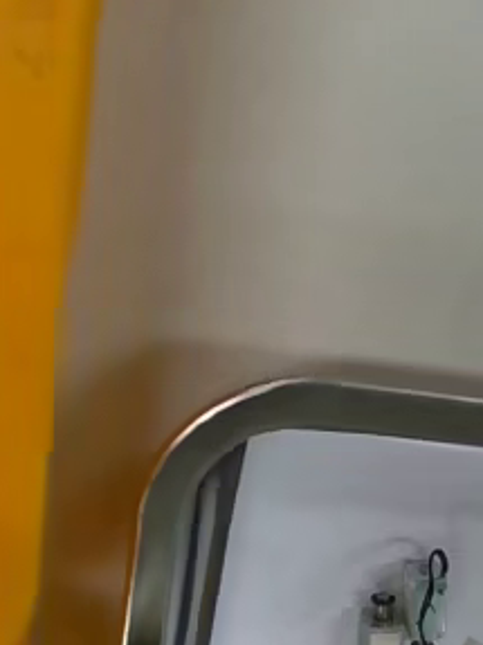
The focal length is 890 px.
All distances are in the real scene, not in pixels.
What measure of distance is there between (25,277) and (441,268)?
0.373ft

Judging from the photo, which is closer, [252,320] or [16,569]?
[16,569]

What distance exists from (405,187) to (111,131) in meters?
0.069

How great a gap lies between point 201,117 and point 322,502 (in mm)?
103

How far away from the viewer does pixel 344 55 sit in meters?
0.202

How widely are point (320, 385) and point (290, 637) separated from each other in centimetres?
9.5

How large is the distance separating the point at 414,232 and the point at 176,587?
10.4 cm

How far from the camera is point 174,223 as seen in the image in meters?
0.210

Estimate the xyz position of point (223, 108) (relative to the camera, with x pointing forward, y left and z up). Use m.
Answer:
(0.204, 0.004, 0.047)

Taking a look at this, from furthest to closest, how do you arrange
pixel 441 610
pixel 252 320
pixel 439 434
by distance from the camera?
pixel 441 610 → pixel 252 320 → pixel 439 434

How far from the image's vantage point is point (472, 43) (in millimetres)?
203

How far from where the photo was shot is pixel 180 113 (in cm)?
20.3

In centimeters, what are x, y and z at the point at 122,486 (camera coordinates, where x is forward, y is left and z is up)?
(23.1, 3.1, -4.3)

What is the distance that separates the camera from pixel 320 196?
0.694 ft

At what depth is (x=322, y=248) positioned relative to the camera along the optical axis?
0.216 meters

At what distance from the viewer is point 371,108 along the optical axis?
0.206 meters

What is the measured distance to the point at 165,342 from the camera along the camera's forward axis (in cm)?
21.9

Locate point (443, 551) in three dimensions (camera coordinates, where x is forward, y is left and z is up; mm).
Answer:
(244, -58, -65)

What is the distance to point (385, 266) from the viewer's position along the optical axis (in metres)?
0.218

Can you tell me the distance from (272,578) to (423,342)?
78mm

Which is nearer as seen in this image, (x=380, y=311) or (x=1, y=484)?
(x=1, y=484)

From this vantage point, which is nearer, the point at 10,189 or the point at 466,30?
the point at 10,189

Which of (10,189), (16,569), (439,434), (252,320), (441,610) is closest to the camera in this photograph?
(10,189)
